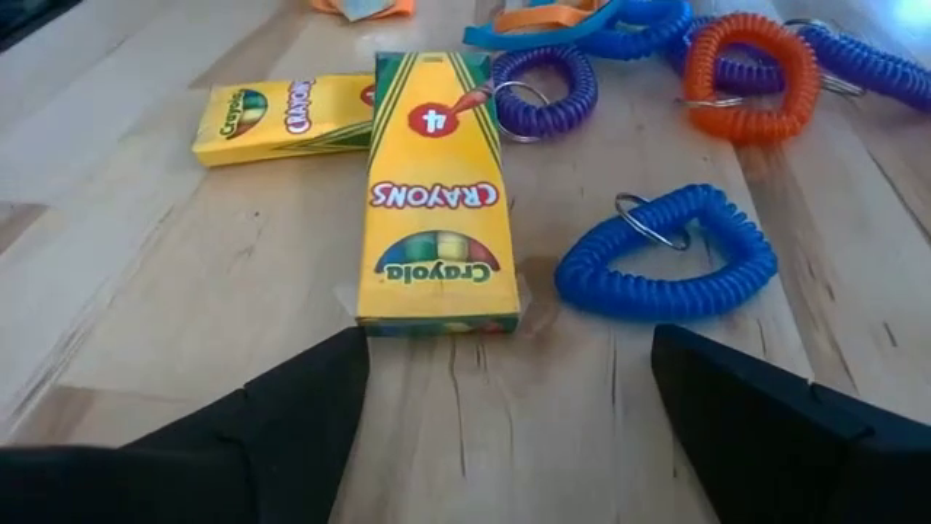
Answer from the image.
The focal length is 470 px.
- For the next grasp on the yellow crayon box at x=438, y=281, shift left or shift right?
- left
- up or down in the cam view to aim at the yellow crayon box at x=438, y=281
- up
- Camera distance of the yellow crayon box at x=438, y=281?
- 4.3in
